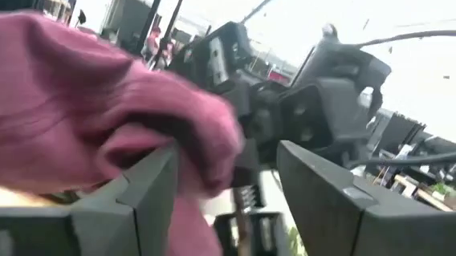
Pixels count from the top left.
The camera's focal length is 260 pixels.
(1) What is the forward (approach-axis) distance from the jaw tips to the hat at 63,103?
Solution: 1.6 centimeters
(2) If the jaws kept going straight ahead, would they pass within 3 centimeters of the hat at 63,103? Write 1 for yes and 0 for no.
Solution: 0
